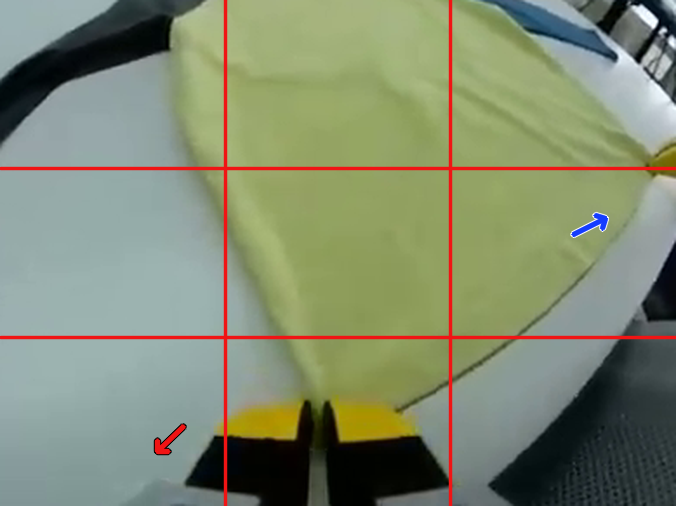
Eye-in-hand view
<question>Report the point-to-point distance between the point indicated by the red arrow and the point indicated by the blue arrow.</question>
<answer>28.0 cm</answer>
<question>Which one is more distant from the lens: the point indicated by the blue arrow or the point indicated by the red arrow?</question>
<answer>The point indicated by the blue arrow</answer>
